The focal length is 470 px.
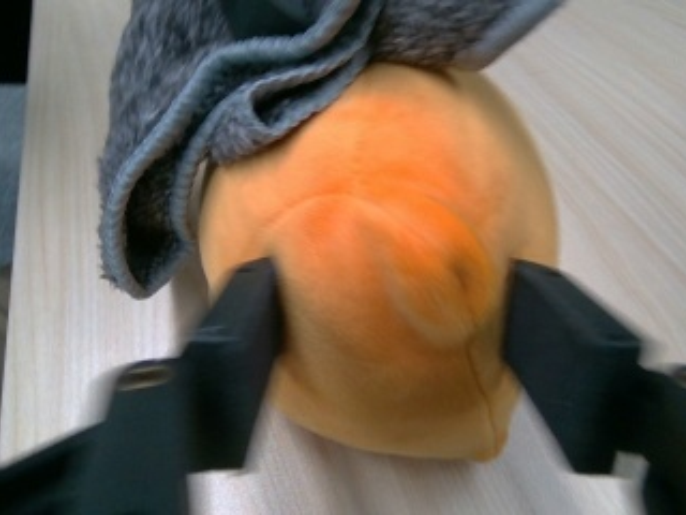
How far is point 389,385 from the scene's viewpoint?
9.1 cm

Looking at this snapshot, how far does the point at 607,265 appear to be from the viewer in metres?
0.22

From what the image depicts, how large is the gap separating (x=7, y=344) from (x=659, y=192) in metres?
0.32

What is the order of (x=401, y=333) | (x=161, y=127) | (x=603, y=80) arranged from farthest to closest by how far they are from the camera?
(x=603, y=80)
(x=161, y=127)
(x=401, y=333)

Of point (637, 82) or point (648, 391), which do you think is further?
point (637, 82)

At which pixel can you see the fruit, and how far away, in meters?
(376, 258), 0.082 meters

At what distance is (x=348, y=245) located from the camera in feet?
0.27

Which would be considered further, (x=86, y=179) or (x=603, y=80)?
(x=603, y=80)

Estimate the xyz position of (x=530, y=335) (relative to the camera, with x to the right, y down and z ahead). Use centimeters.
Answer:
(3.5, 1.4, 8.6)

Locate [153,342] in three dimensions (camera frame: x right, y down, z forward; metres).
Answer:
(-0.077, 0.034, 0.188)

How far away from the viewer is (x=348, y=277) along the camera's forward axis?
84mm

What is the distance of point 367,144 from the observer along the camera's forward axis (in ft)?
0.29

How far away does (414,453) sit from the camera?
4.20 inches

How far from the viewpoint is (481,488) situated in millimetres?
157

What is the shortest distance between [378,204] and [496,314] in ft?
0.11

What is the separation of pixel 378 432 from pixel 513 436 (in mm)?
93

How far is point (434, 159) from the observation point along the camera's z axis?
88 mm

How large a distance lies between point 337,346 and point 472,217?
35 millimetres

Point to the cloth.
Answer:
(215, 97)
